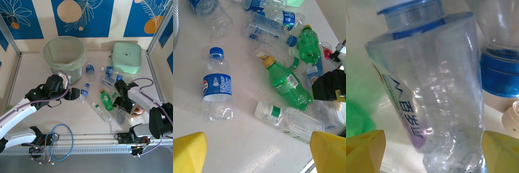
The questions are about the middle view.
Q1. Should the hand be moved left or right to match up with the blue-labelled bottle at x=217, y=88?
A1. That's left.

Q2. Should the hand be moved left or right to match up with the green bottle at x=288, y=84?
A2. That's right.

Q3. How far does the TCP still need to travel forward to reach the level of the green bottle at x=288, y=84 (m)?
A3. The green bottle at x=288, y=84 is 0.234 m ahead.

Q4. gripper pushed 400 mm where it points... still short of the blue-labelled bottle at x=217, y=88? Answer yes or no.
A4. no

